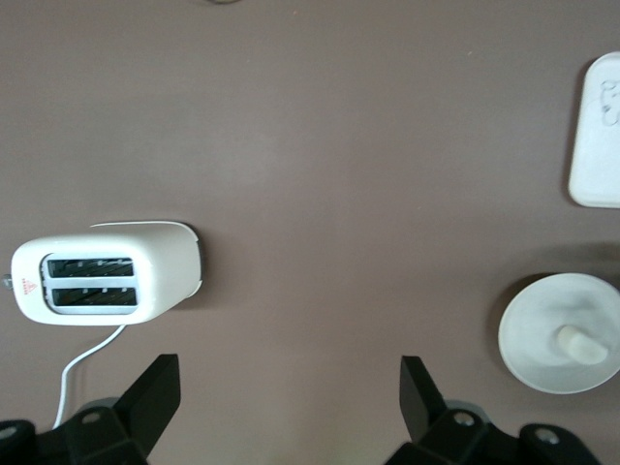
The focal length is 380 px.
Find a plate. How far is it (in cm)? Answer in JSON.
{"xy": [537, 363], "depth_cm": 61.4}
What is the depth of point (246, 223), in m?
0.641
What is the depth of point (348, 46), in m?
0.583
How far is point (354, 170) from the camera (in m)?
0.609
